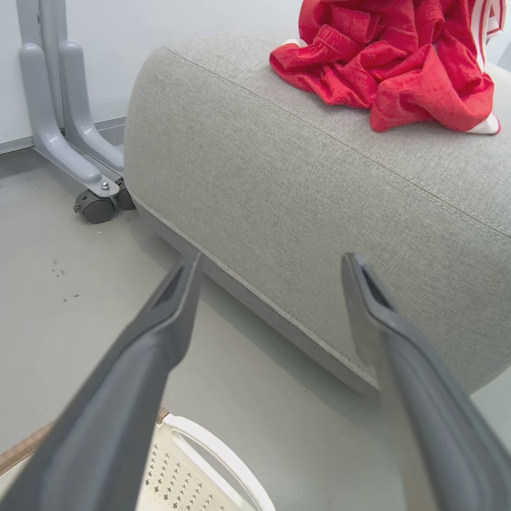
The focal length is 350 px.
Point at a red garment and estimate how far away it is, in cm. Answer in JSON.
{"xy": [389, 61], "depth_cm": 33.3}
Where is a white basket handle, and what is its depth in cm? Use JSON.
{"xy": [181, 426], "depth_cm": 27.2}
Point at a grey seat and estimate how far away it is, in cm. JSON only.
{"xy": [270, 183], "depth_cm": 35.5}
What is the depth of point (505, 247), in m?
0.285
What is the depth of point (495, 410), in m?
0.542
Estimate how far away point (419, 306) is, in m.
0.316
